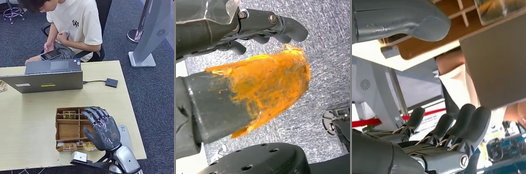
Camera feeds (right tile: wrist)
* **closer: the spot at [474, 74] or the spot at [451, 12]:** The spot at [451, 12]
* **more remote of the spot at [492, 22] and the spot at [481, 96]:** The spot at [481, 96]
